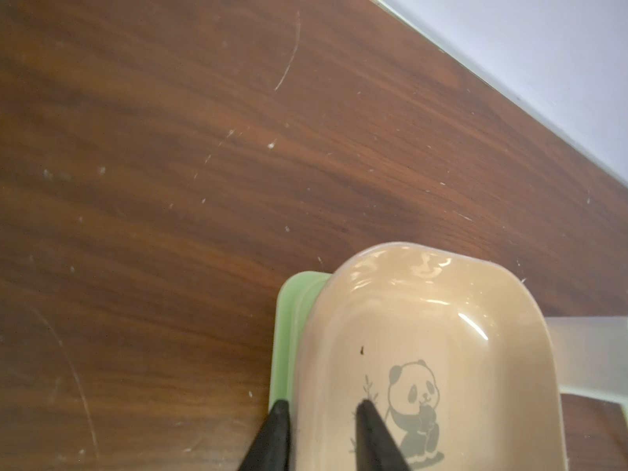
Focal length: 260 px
Depth estimate for the spot at (605,439), please. Report lengths in mm. Leave out the unit.
252
What distance separates the spot at (282,436) from the spot at (84,93)? Report lengths in mm. Leave out the unit.
176
Is it the spot at (525,22) or the spot at (324,66) that's closer to the camera?
spot at (324,66)
What distance separates the spot at (282,436) from the camera? Report lengths in mm. Leave out the unit.
71
Estimate, in the real 3D scene, the distance from the spot at (324,66) to the spot at (226,48). Report lengths in mm. Leave out the unit.
74
